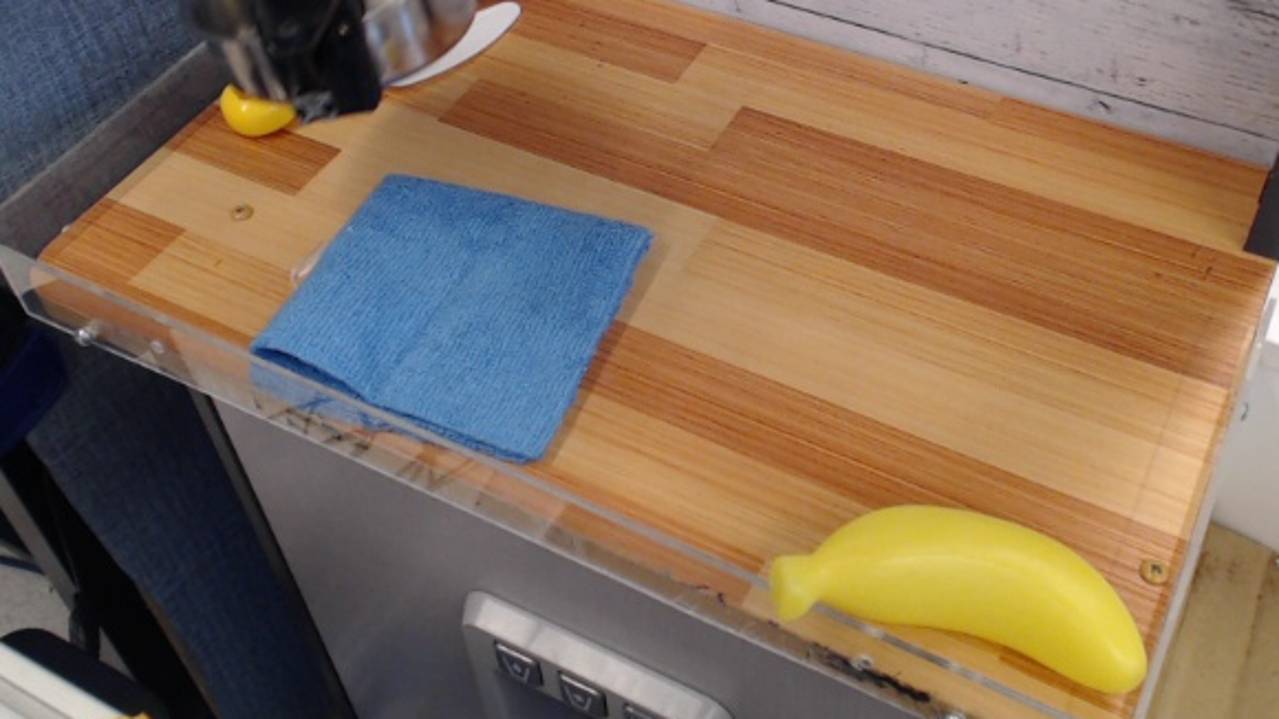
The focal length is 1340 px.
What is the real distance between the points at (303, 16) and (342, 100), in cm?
6.1
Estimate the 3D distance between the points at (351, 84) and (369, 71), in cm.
1.5
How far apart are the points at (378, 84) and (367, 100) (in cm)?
1.2
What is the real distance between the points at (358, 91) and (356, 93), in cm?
0.1
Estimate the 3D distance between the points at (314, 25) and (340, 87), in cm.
5.8
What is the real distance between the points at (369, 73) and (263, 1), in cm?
4.5
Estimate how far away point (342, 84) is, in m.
0.416
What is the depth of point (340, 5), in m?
0.387
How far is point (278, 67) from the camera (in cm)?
39.4
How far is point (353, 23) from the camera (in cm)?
38.8
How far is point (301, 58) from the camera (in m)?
0.356
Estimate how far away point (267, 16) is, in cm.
36.3
